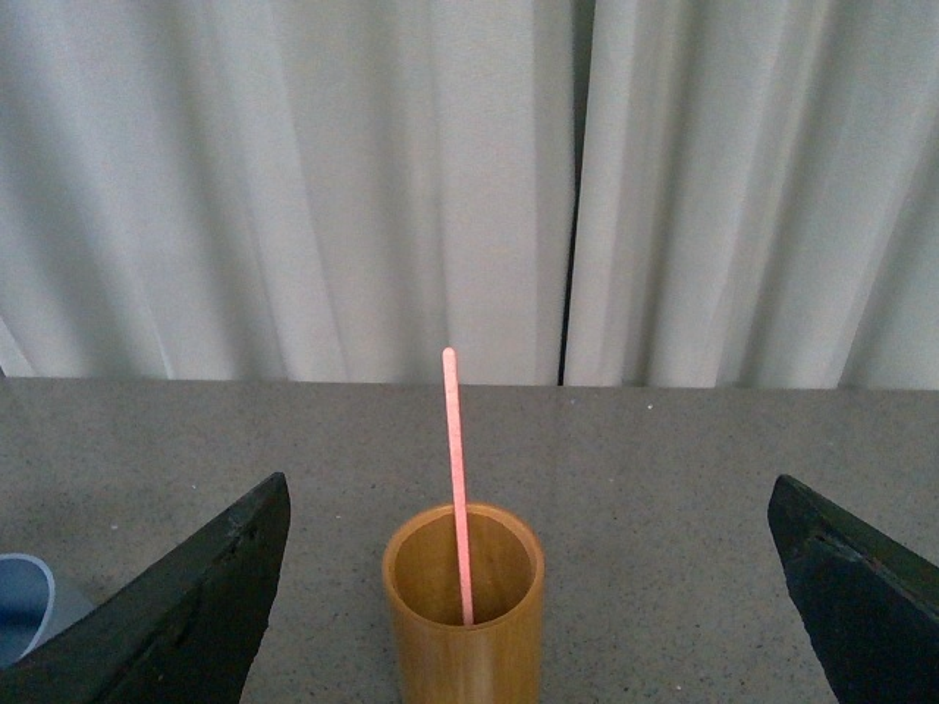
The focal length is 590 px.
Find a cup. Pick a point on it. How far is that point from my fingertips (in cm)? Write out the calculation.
Where the fingertips would meet: at (516, 490), depth: about 10.0 cm
Cup: at (487, 660), depth: about 26.2 cm
Forward = object depth - fingertip depth = 26.2 - 10.0 = 16.2 cm
Right of the fingertips: about 0.0 cm
Down from the fingertips: about 11.4 cm
Total distance = sqrt(forward^2 + right^2 + down^2) = sqrt(16.2^2 + 0.0^2 + 11.4^2) = 19.8 cm
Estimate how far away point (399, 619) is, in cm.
26.6
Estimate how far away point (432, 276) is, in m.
0.639
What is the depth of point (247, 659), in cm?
8.6
